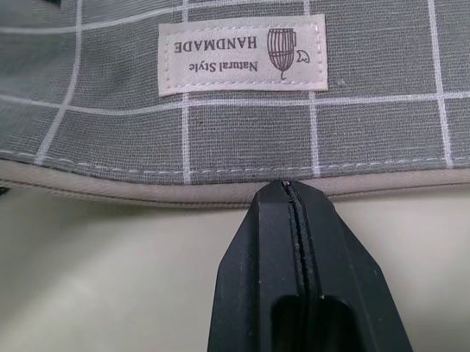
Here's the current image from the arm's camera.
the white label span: 52 mm
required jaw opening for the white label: 22 mm
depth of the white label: 102 mm
